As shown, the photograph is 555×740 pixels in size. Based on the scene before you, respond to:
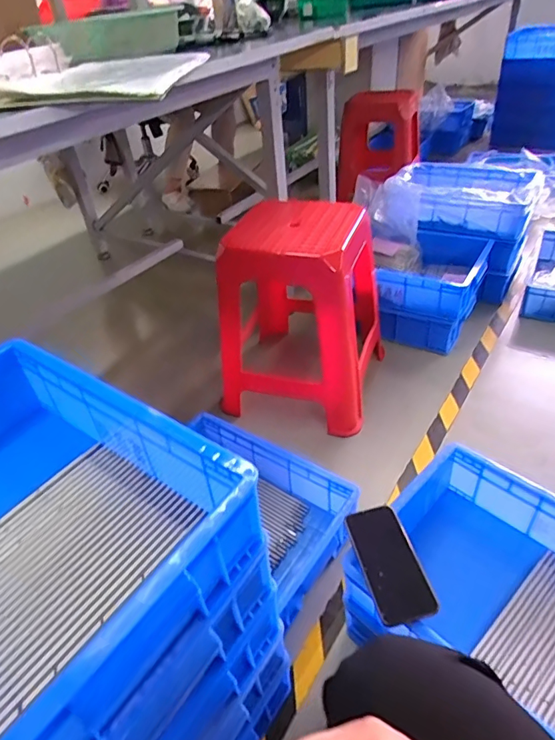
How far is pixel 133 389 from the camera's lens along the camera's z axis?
2.25 metres

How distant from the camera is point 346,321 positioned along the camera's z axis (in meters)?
1.02

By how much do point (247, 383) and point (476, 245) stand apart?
784 millimetres

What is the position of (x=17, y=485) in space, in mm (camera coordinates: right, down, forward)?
(-338, 149, 626)

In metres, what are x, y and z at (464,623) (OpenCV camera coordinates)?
(0.275, 0.372, 0.709)

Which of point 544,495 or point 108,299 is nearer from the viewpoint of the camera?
point 544,495

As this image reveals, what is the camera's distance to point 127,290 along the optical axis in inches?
75.94

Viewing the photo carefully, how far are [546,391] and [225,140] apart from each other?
178.1 centimetres

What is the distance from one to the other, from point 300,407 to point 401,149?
54.58 inches

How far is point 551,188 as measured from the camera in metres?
1.78

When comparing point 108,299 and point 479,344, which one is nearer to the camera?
point 479,344

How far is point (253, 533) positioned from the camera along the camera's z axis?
0.46 metres

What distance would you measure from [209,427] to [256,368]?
0.43 m

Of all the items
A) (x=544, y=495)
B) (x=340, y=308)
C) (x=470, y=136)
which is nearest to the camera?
(x=544, y=495)

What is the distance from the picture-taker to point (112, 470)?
55.8cm

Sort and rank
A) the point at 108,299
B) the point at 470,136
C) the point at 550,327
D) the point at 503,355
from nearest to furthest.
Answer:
the point at 503,355 < the point at 550,327 < the point at 108,299 < the point at 470,136

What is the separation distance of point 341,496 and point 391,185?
3.085 feet

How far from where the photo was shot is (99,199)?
2513 millimetres

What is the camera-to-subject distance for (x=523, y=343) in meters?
1.37

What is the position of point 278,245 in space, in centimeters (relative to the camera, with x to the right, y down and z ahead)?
(0.2, -27.3, 106.1)

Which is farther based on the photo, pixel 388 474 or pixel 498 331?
pixel 498 331

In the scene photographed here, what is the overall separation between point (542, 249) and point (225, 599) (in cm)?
159.1

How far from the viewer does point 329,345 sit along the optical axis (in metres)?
1.07
